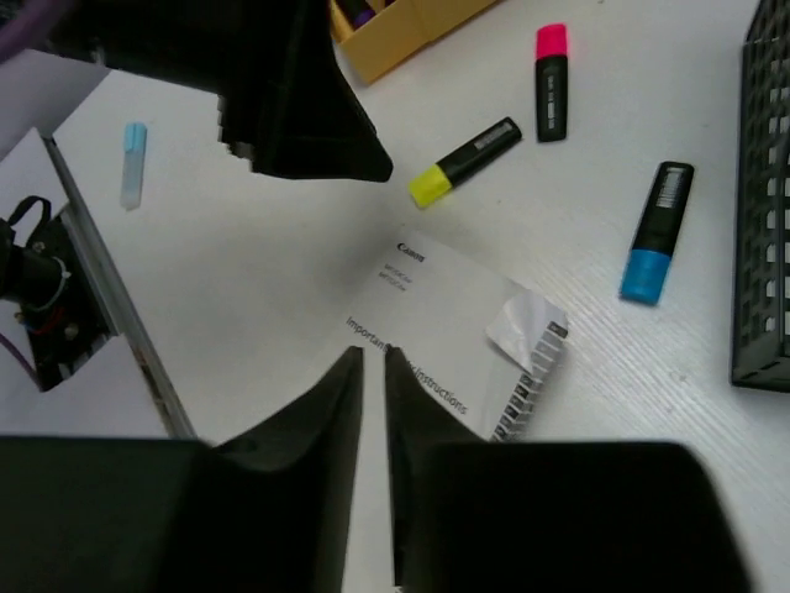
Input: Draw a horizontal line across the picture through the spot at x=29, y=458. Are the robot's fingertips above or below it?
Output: Above.
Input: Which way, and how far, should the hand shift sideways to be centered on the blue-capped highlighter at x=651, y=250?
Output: Right by 7.1 inches.
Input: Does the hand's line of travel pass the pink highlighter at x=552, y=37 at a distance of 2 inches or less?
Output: No.
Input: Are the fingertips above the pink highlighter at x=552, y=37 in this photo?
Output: No.
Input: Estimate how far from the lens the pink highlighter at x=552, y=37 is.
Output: Approx. 15.9 inches.
